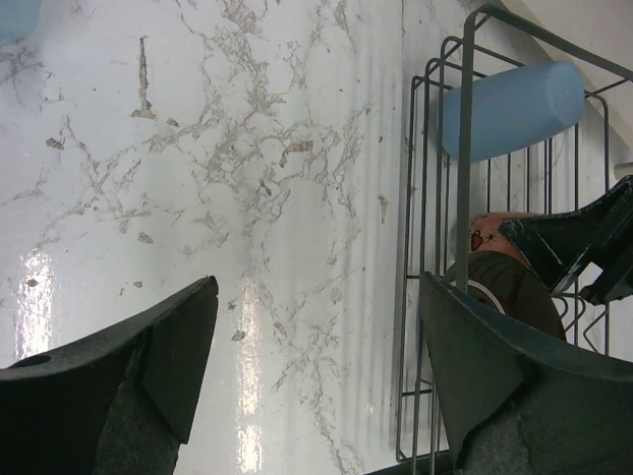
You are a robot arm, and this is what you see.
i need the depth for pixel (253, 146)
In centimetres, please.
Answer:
I'd estimate 33.0 cm.
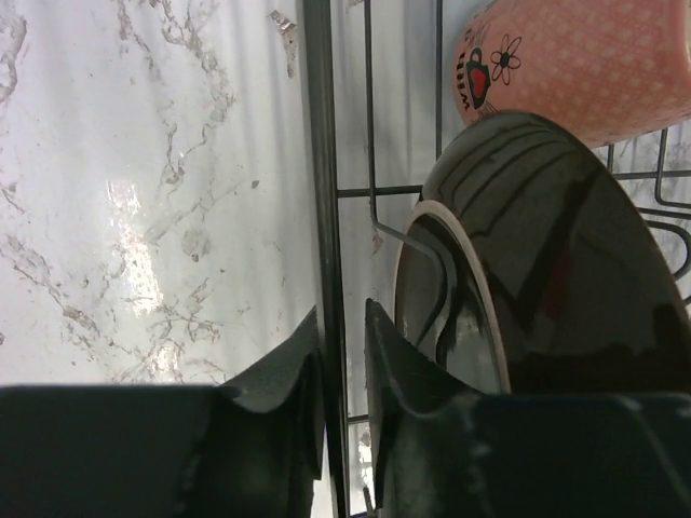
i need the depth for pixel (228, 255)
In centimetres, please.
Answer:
I'd estimate 19.2 cm.
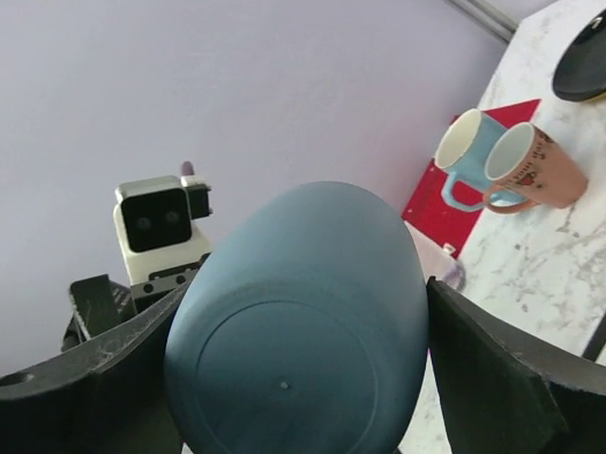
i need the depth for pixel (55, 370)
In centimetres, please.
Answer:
I'd estimate 7.9 cm.
